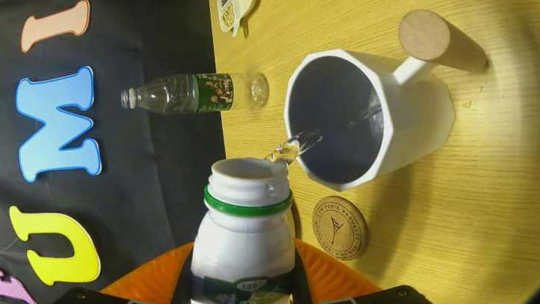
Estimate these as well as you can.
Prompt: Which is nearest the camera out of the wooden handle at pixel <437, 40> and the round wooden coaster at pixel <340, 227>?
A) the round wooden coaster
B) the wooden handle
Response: B

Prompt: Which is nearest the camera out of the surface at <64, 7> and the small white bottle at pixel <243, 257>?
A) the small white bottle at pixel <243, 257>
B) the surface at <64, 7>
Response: A

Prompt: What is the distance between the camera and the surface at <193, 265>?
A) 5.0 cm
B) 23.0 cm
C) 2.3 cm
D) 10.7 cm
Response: D

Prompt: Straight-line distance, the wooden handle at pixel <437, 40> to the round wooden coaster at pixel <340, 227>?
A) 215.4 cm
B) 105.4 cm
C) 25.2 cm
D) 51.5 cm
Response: C

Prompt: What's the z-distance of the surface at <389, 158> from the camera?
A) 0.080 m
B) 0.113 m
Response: B

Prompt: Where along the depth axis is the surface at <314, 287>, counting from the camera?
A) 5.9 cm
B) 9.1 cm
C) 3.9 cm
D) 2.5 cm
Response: B

